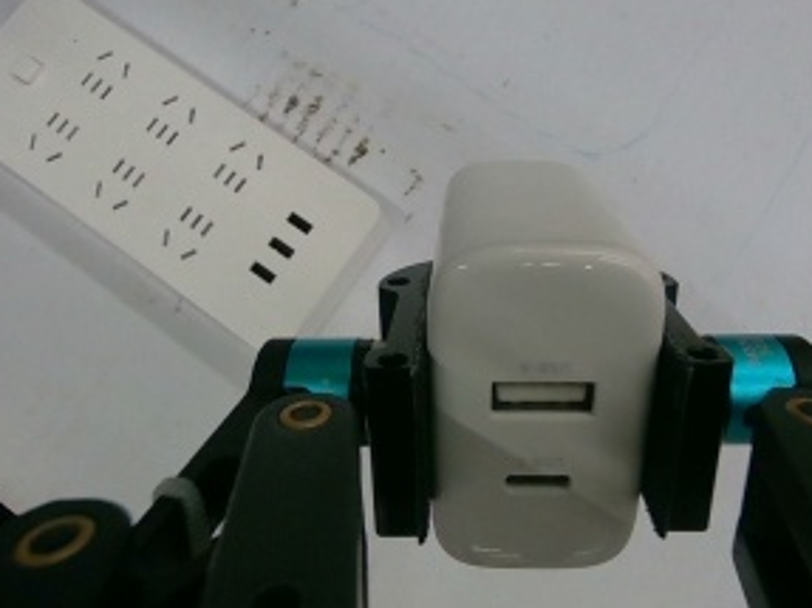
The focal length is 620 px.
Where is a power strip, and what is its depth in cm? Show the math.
Location: (148, 156)
Edge pixels: (110, 238), (214, 93)
Apparent size = √((214 - 110)² + (238 - 93)²) = 178 px
True size ≈ 8.4 cm
Depth = focal length × true size / apparent size = 620 × 8.4 / 178 = 29.3 cm
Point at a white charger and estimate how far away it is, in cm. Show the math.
Location: (547, 304)
Edge pixels: (434, 366), (654, 366)
Apparent size = 654 - 434 = 220 px
True size ≈ 3.0 cm
Depth = focal length × true size / apparent size = 620 × 3.0 / 220 = 8.5 cm
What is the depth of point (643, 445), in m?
0.09
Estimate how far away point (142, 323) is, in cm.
30.5
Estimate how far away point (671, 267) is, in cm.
30.5
